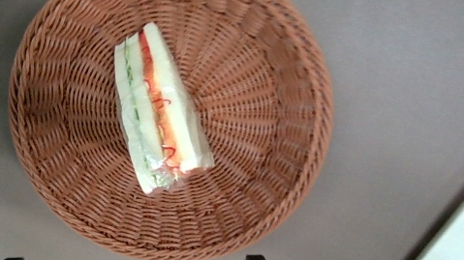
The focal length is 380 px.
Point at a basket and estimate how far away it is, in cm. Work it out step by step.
Location: (246, 51)
Endpoints: (10, 106), (331, 106)
Size in pixels = 331 - 10 = 321 px
True size ≈ 28.7 cm
Distance from the camera = focal length · true size / size in pixels = 380 · 28.7 / 321 = 34.0 cm
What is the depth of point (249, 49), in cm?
35.3
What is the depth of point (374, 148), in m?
0.396
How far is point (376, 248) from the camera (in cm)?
43.5
